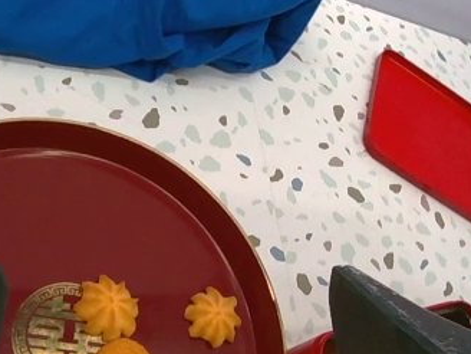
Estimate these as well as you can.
Turned upside down, would this picture show the gold emblem on the gripper's left?
no
If a right-to-left scan line sweeps across the photo, does it pass the gripper after or before the gold emblem?
before
